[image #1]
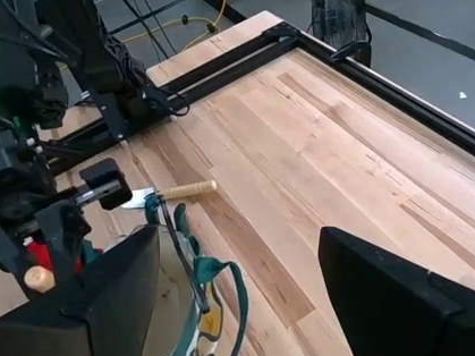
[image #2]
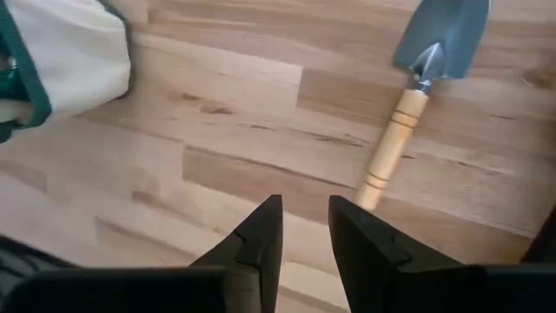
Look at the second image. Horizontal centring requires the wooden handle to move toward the left.
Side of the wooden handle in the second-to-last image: left.
